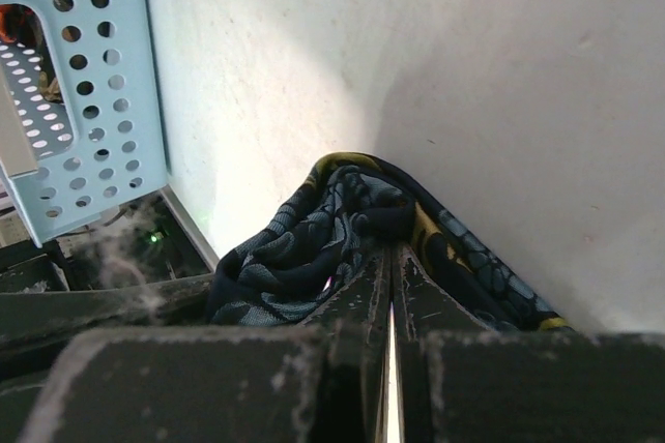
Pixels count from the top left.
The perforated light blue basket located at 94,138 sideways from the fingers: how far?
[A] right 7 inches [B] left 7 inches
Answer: B
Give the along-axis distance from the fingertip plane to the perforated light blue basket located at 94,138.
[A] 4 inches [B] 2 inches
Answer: A
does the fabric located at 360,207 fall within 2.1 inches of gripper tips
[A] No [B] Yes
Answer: B
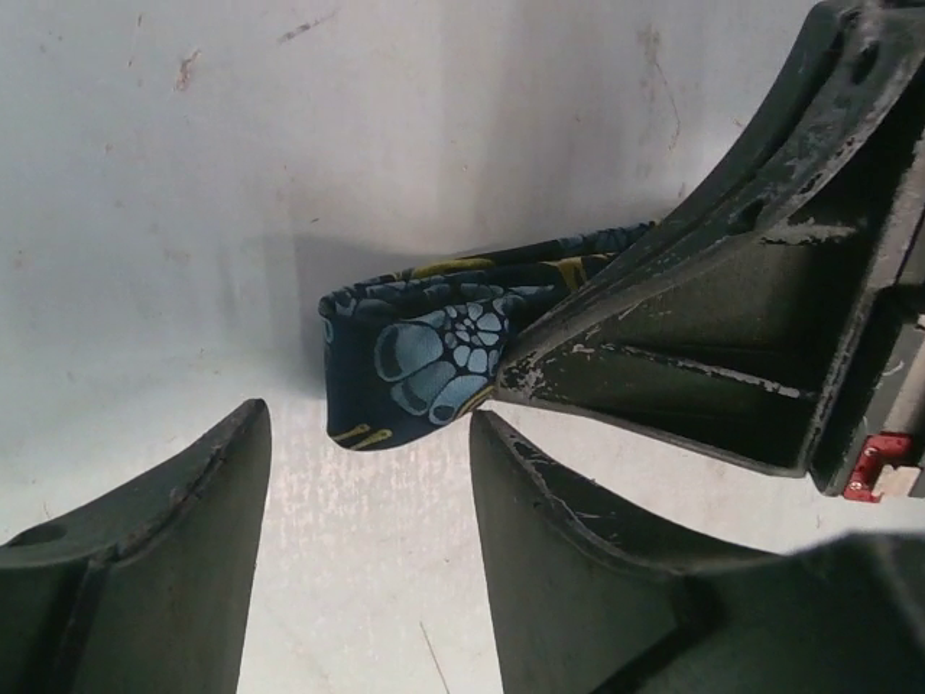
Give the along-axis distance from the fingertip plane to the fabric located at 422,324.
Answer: 1 inch
